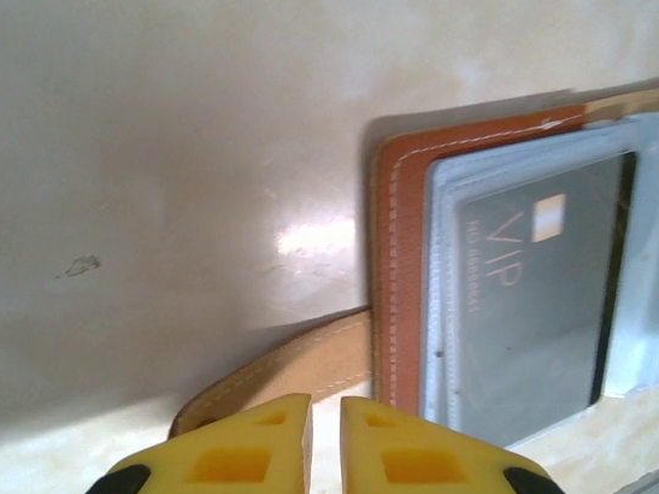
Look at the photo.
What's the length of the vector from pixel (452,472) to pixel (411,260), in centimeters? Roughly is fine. approx. 5 cm
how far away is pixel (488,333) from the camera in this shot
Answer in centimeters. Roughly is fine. approx. 12 cm
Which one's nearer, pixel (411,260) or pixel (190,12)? pixel (190,12)
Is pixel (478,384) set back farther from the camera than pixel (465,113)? yes
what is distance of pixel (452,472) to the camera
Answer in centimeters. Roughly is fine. approx. 7 cm
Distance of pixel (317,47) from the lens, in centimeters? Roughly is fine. approx. 9 cm
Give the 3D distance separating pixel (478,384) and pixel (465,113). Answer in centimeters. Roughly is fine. approx. 7 cm
